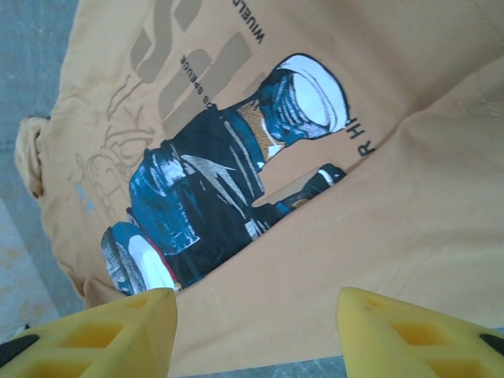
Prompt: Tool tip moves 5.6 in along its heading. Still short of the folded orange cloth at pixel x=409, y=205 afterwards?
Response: No

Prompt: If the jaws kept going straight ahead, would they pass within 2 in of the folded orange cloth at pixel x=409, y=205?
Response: No

